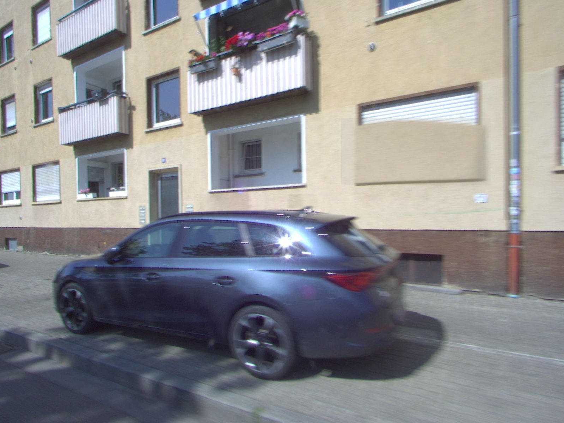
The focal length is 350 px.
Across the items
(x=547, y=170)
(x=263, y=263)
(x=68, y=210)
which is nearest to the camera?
(x=263, y=263)

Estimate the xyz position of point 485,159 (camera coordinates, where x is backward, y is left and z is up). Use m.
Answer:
(-5.60, -3.16, 0.78)

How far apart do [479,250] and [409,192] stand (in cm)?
139

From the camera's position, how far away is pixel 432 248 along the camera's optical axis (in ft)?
19.6

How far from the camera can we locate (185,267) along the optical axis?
335 centimetres

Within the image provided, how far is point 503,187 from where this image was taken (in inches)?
217

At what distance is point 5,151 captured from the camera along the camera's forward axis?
13.7 metres

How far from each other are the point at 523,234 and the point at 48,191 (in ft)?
46.0

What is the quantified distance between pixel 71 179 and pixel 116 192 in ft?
8.04

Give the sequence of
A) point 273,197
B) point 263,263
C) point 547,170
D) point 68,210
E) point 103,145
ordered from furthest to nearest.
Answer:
point 68,210
point 103,145
point 273,197
point 547,170
point 263,263

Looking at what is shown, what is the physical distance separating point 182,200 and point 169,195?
2.13m

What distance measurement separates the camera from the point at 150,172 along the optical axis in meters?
9.42

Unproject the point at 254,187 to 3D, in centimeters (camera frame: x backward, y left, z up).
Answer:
(-767, 62, 51)

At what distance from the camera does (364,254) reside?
3.08 metres

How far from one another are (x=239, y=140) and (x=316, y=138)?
308 centimetres

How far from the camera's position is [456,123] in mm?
5892

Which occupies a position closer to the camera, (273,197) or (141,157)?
(273,197)

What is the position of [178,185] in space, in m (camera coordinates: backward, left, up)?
(-10.79, 3.29, 0.77)

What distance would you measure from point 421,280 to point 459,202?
4.76 feet

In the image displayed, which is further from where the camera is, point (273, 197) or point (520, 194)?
point (273, 197)

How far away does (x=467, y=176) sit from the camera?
5691 mm

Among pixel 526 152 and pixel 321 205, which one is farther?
pixel 321 205

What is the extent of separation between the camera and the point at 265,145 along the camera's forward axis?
8973mm
